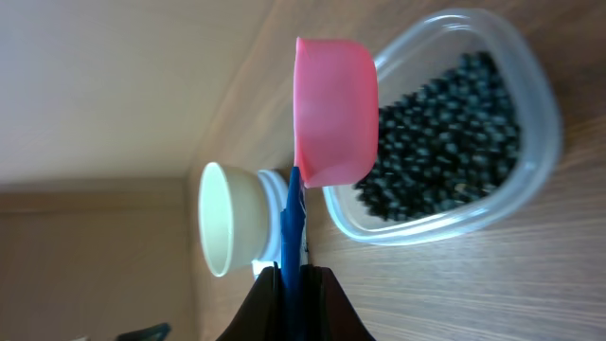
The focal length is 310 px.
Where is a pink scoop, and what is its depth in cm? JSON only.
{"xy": [335, 71], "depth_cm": 12.3}
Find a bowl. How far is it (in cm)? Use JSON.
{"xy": [455, 32], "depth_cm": 16.6}
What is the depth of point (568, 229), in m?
0.177
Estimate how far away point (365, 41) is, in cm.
31.7
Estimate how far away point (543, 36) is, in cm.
18.5
